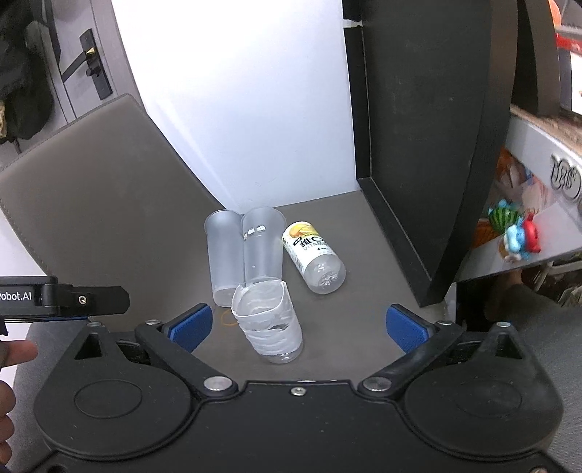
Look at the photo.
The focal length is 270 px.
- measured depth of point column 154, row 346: 3 in
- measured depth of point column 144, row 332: 3 in
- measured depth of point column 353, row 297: 15 in
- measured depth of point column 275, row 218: 19 in
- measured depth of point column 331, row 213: 21 in
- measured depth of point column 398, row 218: 18 in
